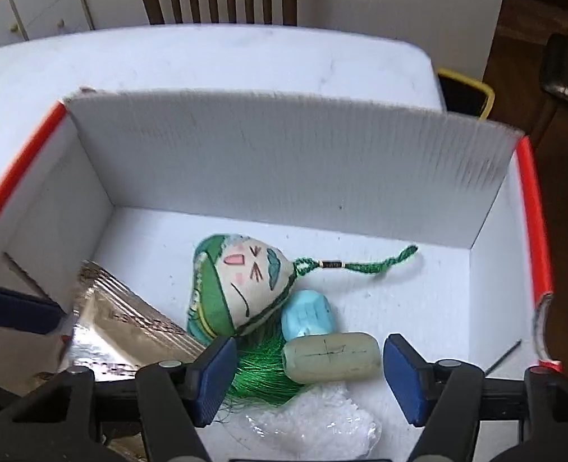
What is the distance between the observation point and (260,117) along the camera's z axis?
0.225 m

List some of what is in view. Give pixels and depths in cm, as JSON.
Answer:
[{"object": "white box", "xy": [292, 150], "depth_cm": 23.8}, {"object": "plush charm", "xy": [236, 284], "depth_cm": 22.3}, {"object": "marbled white table", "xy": [202, 60], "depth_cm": 44.0}]

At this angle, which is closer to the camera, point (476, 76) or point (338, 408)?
point (338, 408)

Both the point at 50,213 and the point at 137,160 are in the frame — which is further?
the point at 137,160

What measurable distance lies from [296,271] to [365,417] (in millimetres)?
91

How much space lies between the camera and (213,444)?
0.213 metres

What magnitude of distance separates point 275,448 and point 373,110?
18.7 centimetres

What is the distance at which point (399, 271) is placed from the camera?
26.8 cm

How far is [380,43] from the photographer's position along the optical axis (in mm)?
437

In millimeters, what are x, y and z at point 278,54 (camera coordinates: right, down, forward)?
(-8, -195, 434)

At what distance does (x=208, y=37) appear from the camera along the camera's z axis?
471mm

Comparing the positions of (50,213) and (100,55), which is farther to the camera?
(100,55)

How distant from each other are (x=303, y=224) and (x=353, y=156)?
0.073 m

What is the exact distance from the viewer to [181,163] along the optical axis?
0.266 metres

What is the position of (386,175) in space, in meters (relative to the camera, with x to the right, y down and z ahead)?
(0.059, -0.032, 0.237)

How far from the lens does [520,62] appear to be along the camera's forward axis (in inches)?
68.86

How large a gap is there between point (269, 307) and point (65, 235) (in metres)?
0.151

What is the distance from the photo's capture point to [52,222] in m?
0.245
